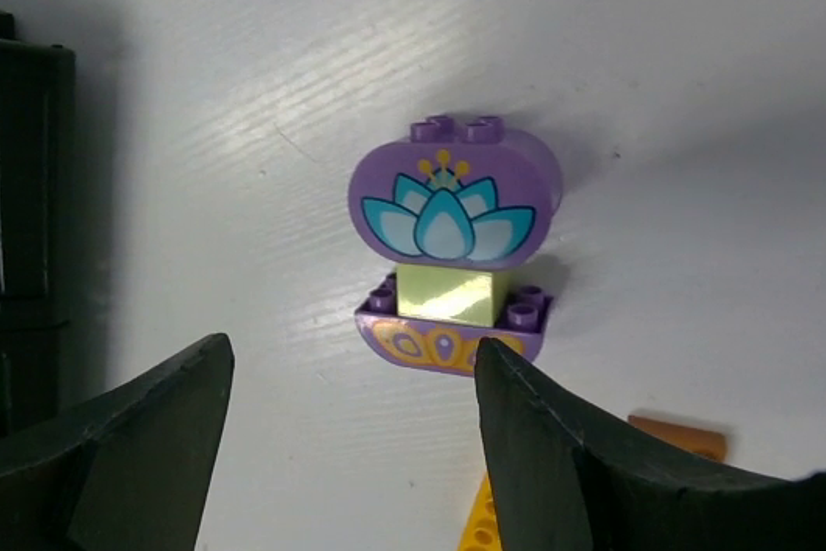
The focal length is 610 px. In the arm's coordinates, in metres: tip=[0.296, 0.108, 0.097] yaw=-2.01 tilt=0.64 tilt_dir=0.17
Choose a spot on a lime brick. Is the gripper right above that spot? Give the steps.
Lime brick: at (451, 293)
Where the gripper would land: (424, 278)
Error right in the picture ≈ 0.010 m
Error up in the picture ≈ -0.004 m
Picture right, in the arm's axes = (cos(yaw), sin(yaw)) = (cos(-2.01), sin(-2.01)) = (-0.425, -0.905)
Picture up, in the arm's axes = (-sin(yaw), cos(yaw)) = (0.905, -0.425)
Move = error right × picture right + error up × picture up = 0.010 × (-0.425, -0.905) + (-0.004) × (0.905, -0.425) = (-0.008, -0.007) m
New position = tip + move = (0.296, 0.108) + (-0.008, -0.007) = (0.288, 0.101) m
Distance to move = √((-0.008)² + (-0.007)²) = 0.011 m
Lined up (within 0.02 m)? 0.011 < 0.02, so yes
